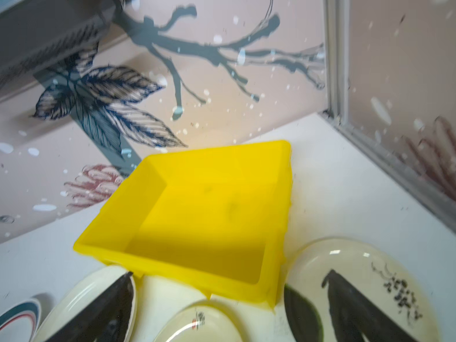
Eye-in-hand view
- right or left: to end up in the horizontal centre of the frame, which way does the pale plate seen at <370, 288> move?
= left
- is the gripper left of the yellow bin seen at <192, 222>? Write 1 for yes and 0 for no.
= 0
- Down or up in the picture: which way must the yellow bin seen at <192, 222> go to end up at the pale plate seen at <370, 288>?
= down
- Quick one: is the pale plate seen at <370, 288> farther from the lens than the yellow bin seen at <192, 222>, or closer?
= closer
